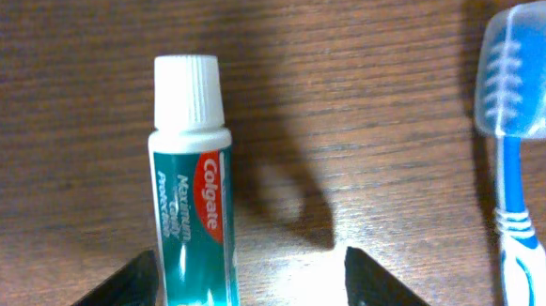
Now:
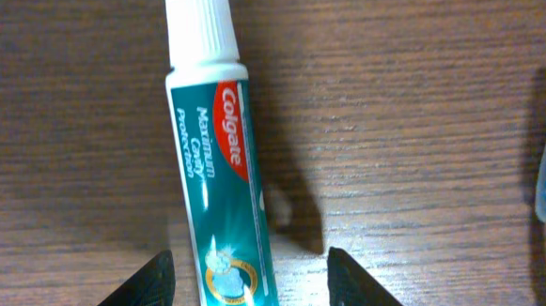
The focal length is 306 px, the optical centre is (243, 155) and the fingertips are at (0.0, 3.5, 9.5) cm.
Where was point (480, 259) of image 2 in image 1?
[425, 179]
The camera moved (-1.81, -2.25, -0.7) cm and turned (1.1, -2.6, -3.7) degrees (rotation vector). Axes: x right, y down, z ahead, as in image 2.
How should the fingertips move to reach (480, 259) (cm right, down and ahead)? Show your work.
Match in image 1: (425, 179)
Lens distortion: small
Without the rotation = (425, 179) rotated by (-1.1, 2.6, 3.7) degrees = (443, 198)
Parallax in y = 198 − 259 = -61 px
Pixels from centre = 198 − 155 = 43 px
Depth = (focal length × move down − pixels from centre × move ahead) / parallax = (306 × (-2.25) − 43 × (-0.7)) / (-61) = (-688.5 − (-30.1)) / (-61) = -658.4 / (-61) = 10.8 cm
Right of the camera = (x − centre x) × depth / focal length = (480 − 243) × 10.8 / 306 = 8.4 cm
Down from the camera = (y − centre y) × depth / focal length = (259 − 155) × 10.8 / 306 = 3.7 cm
Offset = (right, down, depth) − fingertips = (8.4, 3.7, 10.8) − (0.0, 3.5, 9.5) = (8.4, 0.2, 1.3) cm
Is that point where the fingertips would close? no
